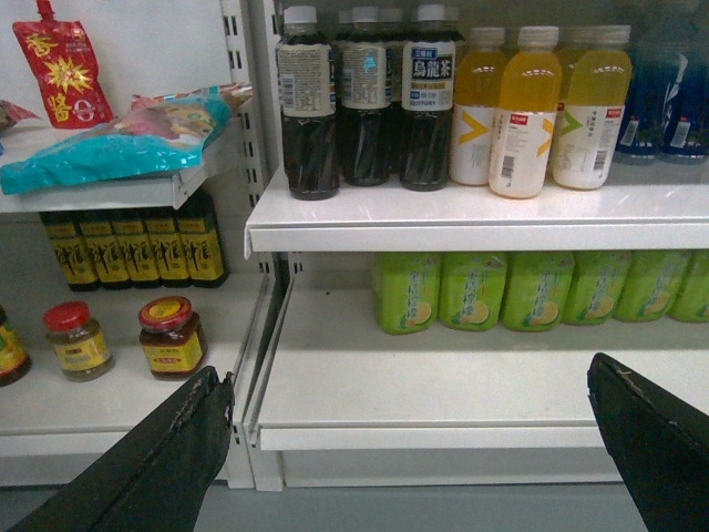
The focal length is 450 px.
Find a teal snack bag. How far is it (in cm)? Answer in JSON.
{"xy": [112, 145], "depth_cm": 44.6}
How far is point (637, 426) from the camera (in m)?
0.084
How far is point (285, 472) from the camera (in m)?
0.695
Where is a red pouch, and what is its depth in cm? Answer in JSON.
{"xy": [61, 72], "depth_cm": 68.1}
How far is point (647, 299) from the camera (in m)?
0.731
